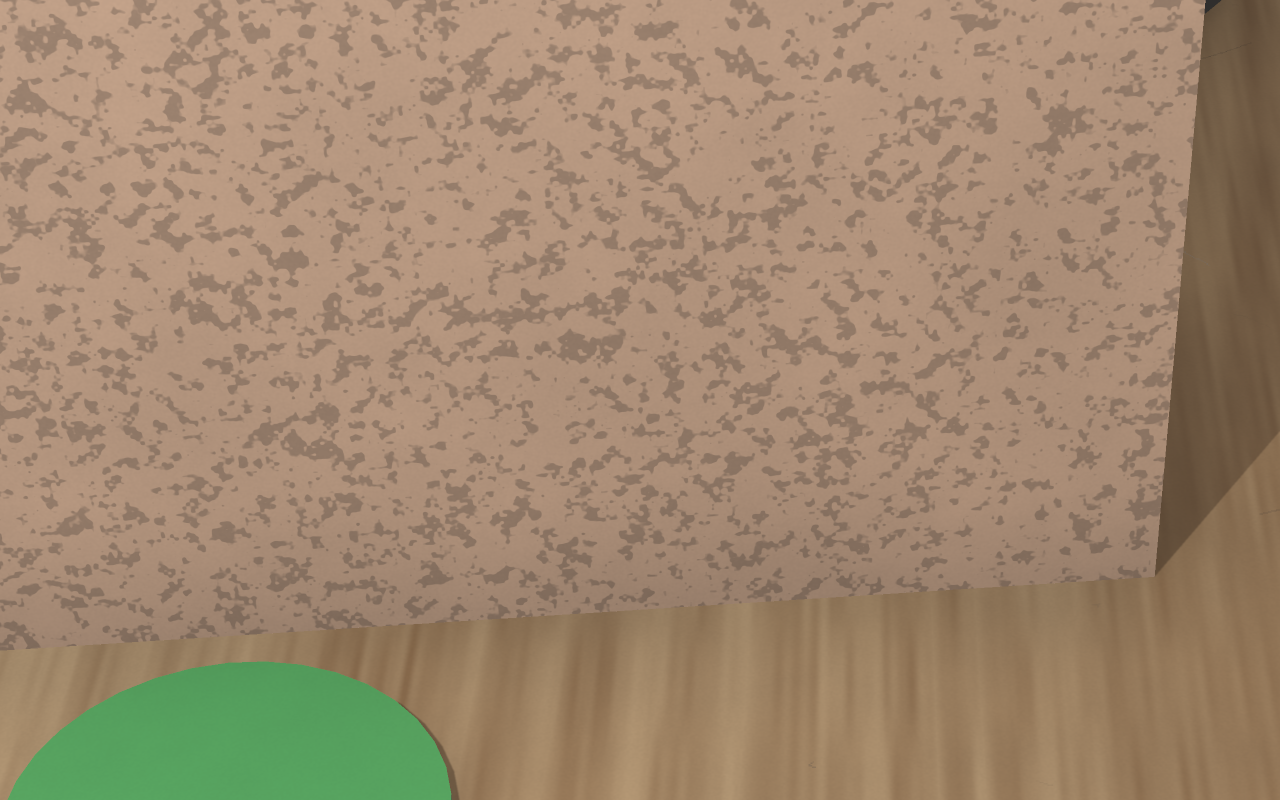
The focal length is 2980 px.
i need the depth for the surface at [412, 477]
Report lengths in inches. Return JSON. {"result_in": 25.0}
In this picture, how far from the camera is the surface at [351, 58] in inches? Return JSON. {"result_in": 22.5}
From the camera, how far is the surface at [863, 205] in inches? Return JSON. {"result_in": 23.6}
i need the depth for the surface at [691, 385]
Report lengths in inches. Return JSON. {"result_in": 24.6}
